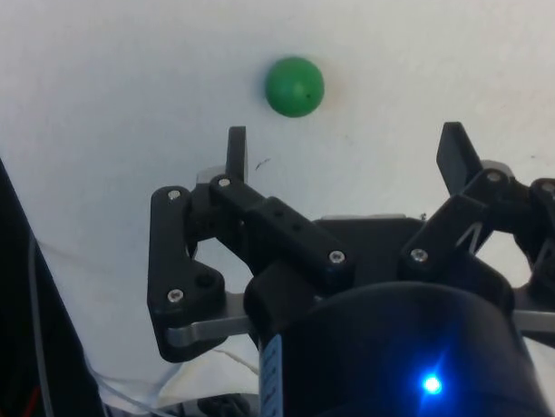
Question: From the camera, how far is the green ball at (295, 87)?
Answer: Maybe 39.0 cm.

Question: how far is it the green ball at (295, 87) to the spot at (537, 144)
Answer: I'd say 21.0 cm.

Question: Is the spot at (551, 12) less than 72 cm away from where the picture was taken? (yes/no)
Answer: Yes.

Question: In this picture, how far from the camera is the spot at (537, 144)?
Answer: Around 45.2 cm.

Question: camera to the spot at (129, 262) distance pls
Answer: That's 57.1 cm.

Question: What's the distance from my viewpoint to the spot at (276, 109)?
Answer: 40.7 cm, roughly.

